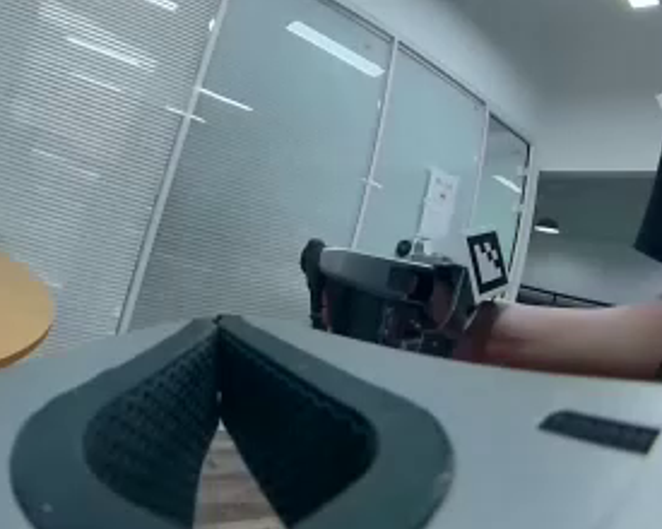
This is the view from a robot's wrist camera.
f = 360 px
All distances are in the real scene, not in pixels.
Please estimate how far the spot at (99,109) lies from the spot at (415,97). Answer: 1.87 meters.
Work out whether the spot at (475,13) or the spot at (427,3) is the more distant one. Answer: The spot at (475,13).
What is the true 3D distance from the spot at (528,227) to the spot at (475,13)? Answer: 1.95 meters.
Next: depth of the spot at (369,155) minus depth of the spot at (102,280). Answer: 0.70 meters.
